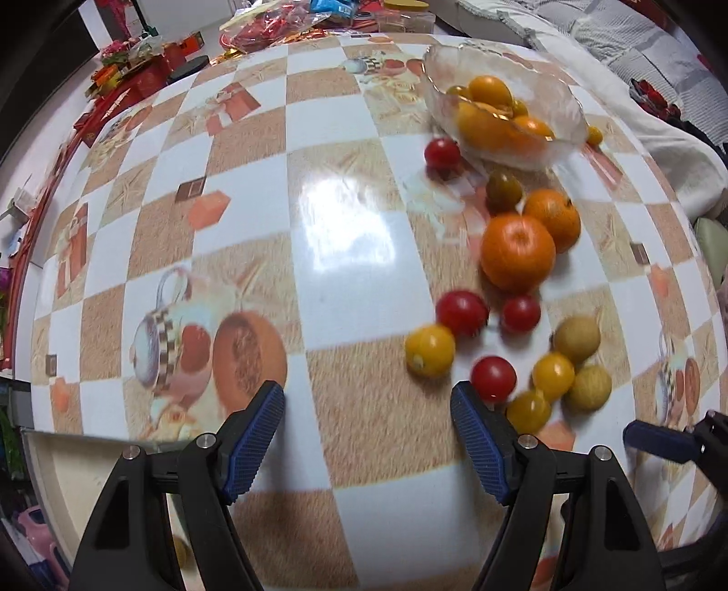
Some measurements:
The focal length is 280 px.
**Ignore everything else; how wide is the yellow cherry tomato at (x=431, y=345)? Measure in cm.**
2.0 cm.

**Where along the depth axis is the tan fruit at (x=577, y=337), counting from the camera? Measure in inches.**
4.1 in.

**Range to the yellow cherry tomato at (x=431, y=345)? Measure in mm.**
108 mm.

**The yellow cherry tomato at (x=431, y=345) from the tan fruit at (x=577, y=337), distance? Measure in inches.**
2.9 in.

